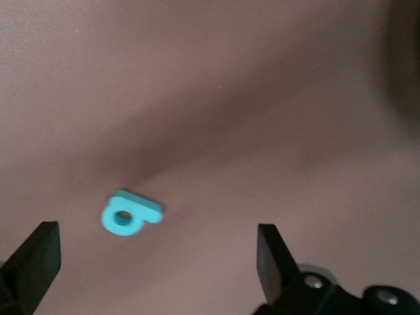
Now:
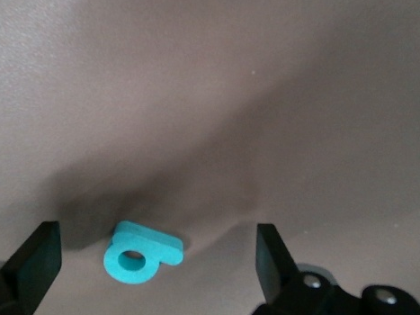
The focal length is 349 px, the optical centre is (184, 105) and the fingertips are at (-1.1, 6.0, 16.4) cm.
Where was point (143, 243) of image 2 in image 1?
[132, 206]
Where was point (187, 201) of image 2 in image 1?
[172, 169]
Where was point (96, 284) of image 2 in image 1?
[94, 235]
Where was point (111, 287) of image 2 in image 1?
[106, 236]
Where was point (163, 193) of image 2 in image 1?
[153, 162]
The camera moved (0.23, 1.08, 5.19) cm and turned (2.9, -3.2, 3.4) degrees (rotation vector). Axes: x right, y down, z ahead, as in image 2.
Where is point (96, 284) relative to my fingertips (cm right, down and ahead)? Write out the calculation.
Match in image 1: (94, 235)
Lens distortion: small
Corrected for the turn = (94, 235) rotated by (-2.9, 3.2, -3.4) degrees = (121, 258)
Shift in y = 258 − 284 = -26 px
Pixels from centre = 258 − 105 = 153 px
Depth = (focal length × move down − pixels from centre × move ahead) ÷ shift = (349 × 1.08 − 153 × 5.19) ÷ (-26) = (376.92 − 794.07) ÷ (-26) = -417.15 ÷ (-26) = 16.0 cm
Right of the camera = (x − centre x) × depth ÷ focal length = (96 − 184) × 16.0 ÷ 349 = -4.0 cm
Down from the camera = (y − centre y) × depth ÷ focal length = (284 − 105) × 16.0 ÷ 349 = 8.2 cm
Offset = (right, down, depth) − fingertips = (-4.0, 8.2, 16.0) − (-1.1, 6.0, 16.4) = (-2.9, 2.2, -0.4) cm
Is that point where the fingertips would close? no
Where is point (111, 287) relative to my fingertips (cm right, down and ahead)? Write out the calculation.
Match in image 1: (106, 236)
Lens distortion: small
Corrected for the turn = (106, 236) rotated by (-2.9, 3.2, -3.4) degrees = (133, 259)
Shift in y = 259 − 287 = -28 px
Pixels from centre = 259 − 105 = 154 px
Depth = (focal length × move down − pixels from centre × move ahead) ÷ shift = (349 × 1.08 − 154 × 5.19) ÷ (-28) = (376.92 − 799.26) ÷ (-28) = -422.34 ÷ (-28) = 15.1 cm
Right of the camera = (x − centre x) × depth ÷ focal length = (111 − 184) × 15.1 ÷ 349 = -3.2 cm
Down from the camera = (y − centre y) × depth ÷ focal length = (287 − 105) × 15.1 ÷ 349 = 7.9 cm
Offset = (right, down, depth) − fingertips = (-3.2, 7.9, 15.1) − (-1.1, 6.0, 16.4) = (-2.1, 1.9, -1.3) cm
Is that point where the fingertips would close? maybe
